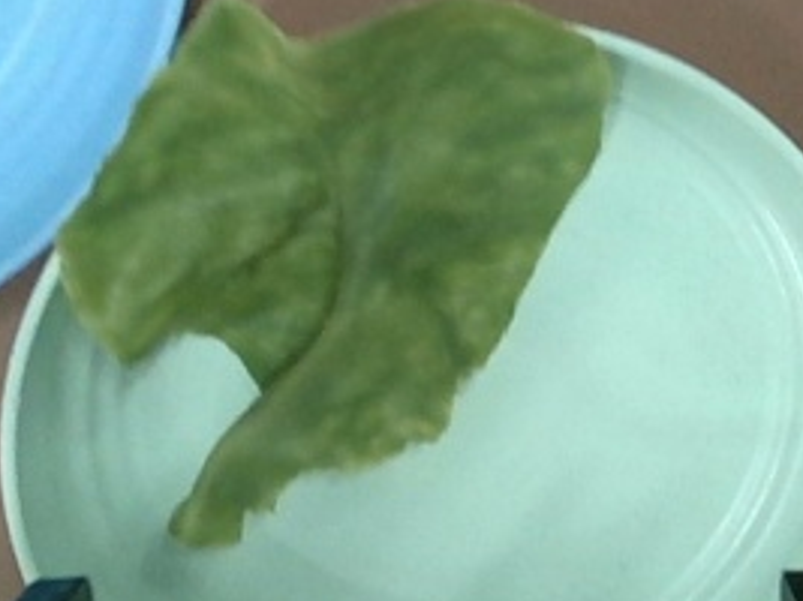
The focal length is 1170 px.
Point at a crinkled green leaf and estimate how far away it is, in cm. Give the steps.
Pixel: (338, 205)
Endpoints: (127, 134), (488, 351)
Span in pixels = √((488 - 127)² + (351 - 134)²) = 421 px
Physical span ≈ 9.1 cm
Distance = focal length × physical span / span in pixels = 1170 × 9.1 / 421 = 25.3 cm
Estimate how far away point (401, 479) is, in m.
0.276
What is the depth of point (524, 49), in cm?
22.6
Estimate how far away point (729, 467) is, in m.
0.284
